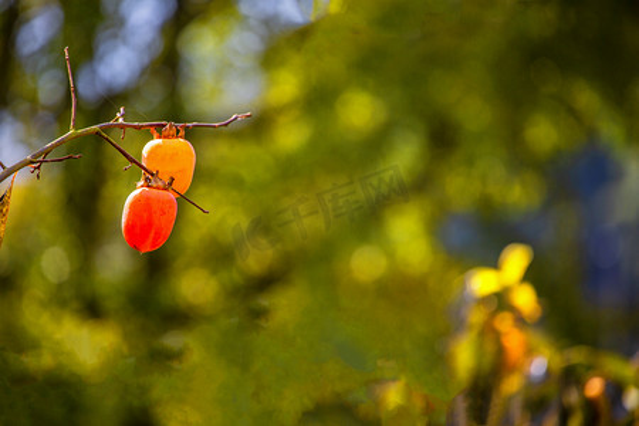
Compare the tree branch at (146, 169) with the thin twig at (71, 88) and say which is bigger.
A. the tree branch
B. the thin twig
A. the tree branch
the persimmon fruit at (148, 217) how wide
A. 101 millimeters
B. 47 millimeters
B. 47 millimeters
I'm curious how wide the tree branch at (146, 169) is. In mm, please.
5 millimeters.
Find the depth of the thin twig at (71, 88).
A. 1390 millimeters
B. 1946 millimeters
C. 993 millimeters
C. 993 millimeters
